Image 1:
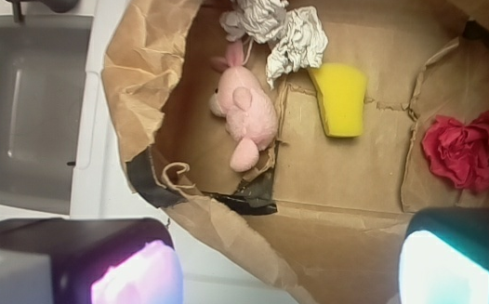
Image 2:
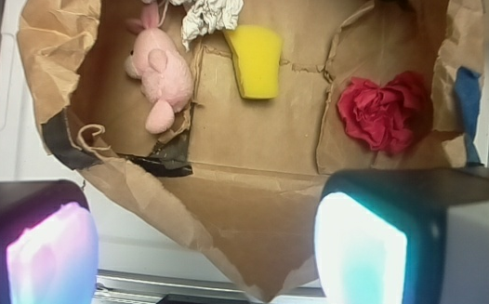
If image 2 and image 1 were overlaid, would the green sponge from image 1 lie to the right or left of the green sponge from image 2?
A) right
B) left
A)
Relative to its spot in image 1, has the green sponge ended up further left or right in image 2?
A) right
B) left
B)
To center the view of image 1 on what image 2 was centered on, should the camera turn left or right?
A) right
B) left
A)
